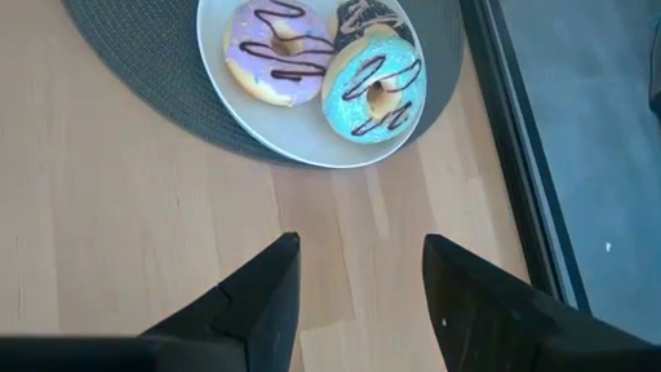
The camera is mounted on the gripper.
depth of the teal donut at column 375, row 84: 310 mm.
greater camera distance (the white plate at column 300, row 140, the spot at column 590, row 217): The spot at column 590, row 217.
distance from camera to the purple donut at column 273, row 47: 300 mm.
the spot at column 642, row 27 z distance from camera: 2582 mm.
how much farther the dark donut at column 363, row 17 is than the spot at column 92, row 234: 93 mm.
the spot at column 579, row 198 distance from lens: 1908 mm.
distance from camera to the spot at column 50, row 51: 266 mm.
